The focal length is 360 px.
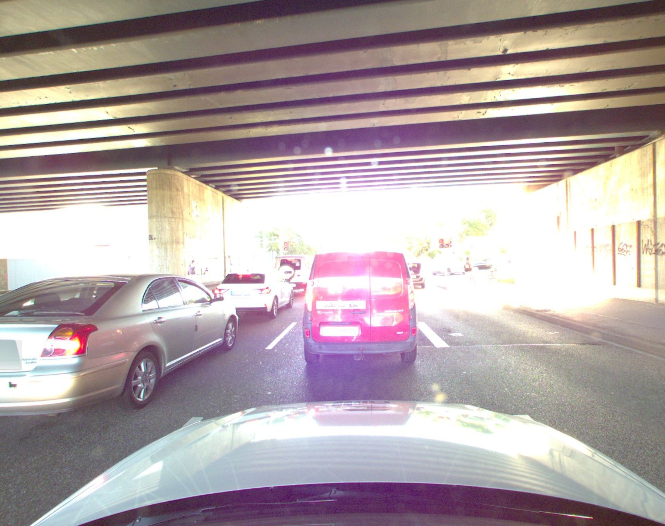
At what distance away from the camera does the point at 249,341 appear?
7421 mm

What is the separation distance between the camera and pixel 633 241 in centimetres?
1046

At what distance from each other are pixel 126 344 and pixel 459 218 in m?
69.4

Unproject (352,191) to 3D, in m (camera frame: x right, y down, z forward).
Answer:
(1.12, -3.79, 19.20)

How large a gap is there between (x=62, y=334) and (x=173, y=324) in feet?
4.58

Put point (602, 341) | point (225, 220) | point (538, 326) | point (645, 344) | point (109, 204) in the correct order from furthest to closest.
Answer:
point (109, 204), point (225, 220), point (538, 326), point (602, 341), point (645, 344)

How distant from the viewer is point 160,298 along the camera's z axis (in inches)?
183

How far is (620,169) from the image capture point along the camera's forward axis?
1091 centimetres

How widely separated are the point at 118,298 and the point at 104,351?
689 millimetres

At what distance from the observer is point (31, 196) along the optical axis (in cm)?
1894

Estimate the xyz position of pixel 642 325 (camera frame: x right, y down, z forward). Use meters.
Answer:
(6.33, 1.26, 6.85)

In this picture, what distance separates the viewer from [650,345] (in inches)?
221

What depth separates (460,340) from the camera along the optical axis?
272 inches

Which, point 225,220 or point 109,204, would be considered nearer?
point 225,220

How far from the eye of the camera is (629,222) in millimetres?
10599

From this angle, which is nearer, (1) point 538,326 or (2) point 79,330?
(2) point 79,330

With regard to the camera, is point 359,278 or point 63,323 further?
point 359,278

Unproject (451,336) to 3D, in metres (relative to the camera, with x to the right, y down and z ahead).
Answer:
(2.51, 1.51, 7.31)

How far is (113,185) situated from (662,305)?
20608 mm

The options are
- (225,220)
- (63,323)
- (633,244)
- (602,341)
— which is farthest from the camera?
(225,220)

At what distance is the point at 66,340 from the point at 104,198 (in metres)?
19.9

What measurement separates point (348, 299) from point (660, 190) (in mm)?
10325

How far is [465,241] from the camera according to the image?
223ft
